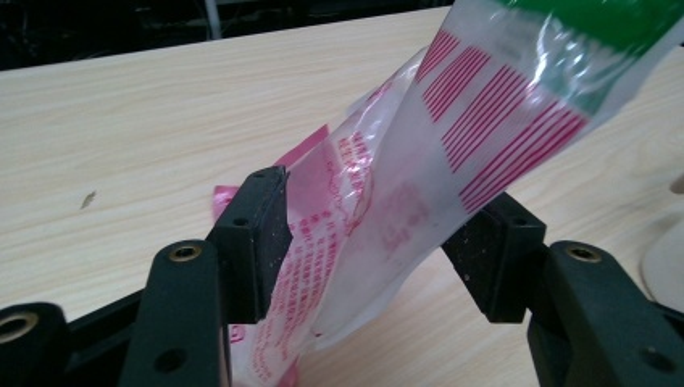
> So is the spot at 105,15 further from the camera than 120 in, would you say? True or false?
false
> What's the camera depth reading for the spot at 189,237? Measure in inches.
8.8
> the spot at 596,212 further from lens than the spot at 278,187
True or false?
true
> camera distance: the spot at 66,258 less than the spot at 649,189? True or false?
true
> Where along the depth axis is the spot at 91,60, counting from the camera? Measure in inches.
14.5
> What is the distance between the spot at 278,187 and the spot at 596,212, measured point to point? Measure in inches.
10.2
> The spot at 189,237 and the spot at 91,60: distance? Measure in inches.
11.0
